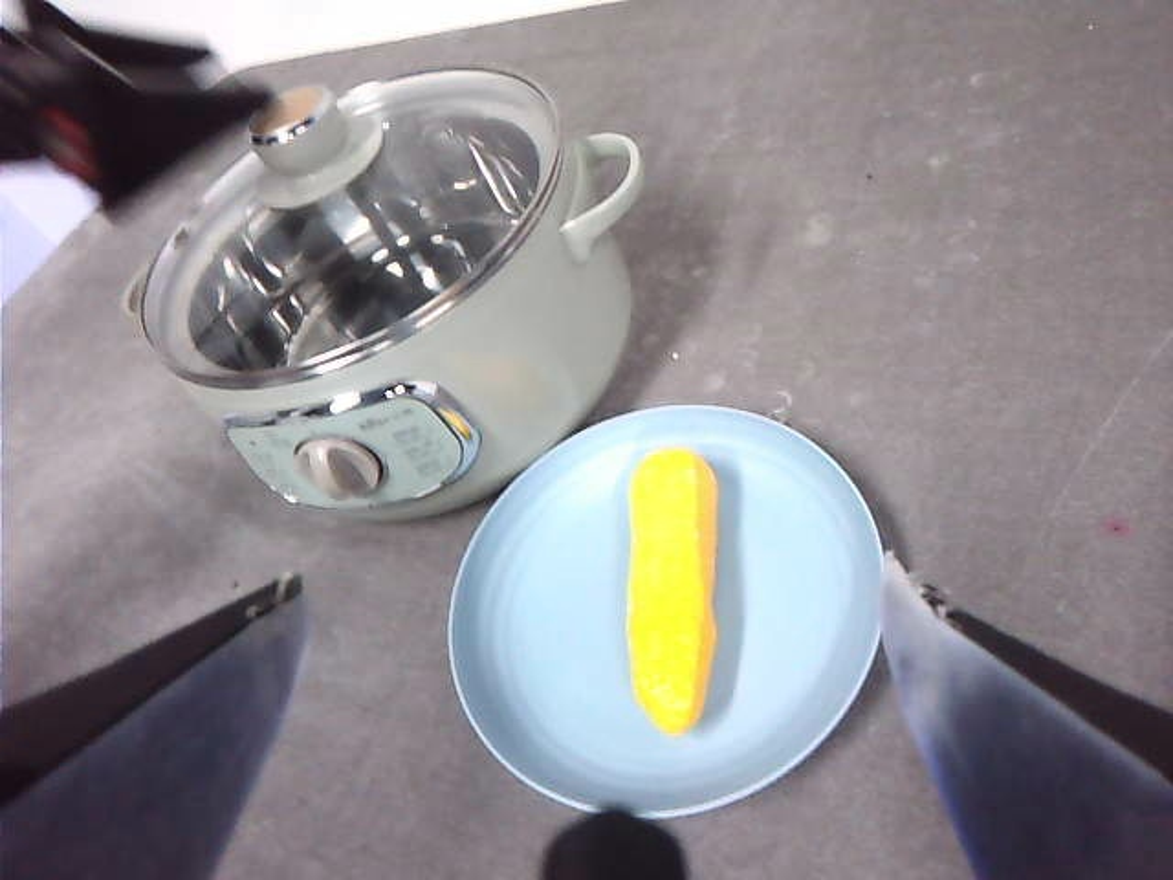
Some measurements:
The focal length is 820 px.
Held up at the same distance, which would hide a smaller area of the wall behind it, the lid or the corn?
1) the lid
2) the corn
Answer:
2) the corn
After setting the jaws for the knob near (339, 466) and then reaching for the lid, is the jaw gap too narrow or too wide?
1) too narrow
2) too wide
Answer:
1) too narrow
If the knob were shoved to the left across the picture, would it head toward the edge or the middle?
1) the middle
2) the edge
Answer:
2) the edge
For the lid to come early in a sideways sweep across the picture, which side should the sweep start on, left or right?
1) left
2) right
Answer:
1) left
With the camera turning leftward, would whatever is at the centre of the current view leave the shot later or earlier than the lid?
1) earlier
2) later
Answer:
1) earlier
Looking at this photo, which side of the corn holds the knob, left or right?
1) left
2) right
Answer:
1) left
